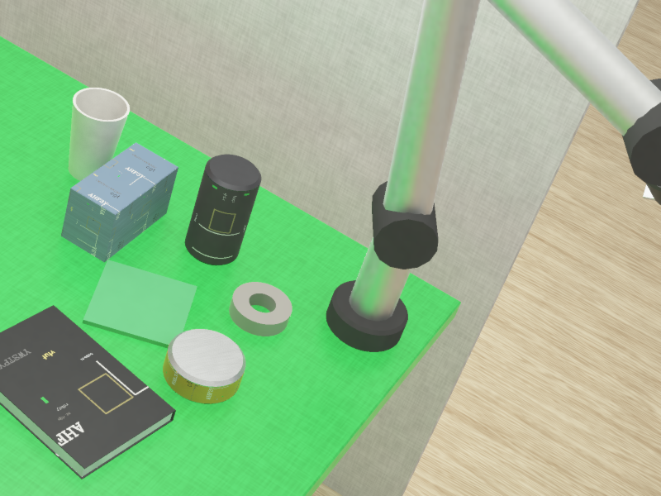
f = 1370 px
How far from the camera would you say the book at [74, 393] is (feet)? A rough figure will do.

As far as I can tell, the book at [74, 393] is 5 ft from the camera.

What distance separates the can at [222, 209] from the camera (feet)? A rough figure will do.

From the lens, the can at [222, 209] is about 5 ft away.

Which object, the tile at [140, 304] or the surface at [265, 178], has more distance to the camera?

Of the tile at [140, 304] and the surface at [265, 178], the one with the larger depth is the surface at [265, 178].

How much farther from the camera is the surface at [473, 226] than the surface at [202, 215] (feet)? A rough figure will do.

Along the optical axis, the surface at [473, 226] is offset behind the surface at [202, 215] by 1 ft.

How far is the cup at [95, 129] from where the picture was taken (feet)? A rough figure will do.

Seen from the camera, the cup at [95, 129] lies at a depth of 5 ft.

Which sits closer to the camera, the surface at [48, 17] or the surface at [11, 200], in this frame?

The nearer to the camera, of the surface at [48, 17] and the surface at [11, 200], is the surface at [11, 200].

Is the camera more than 3 ft away from the surface at [170, 374]? Write 1 for yes and 0 for no.

1

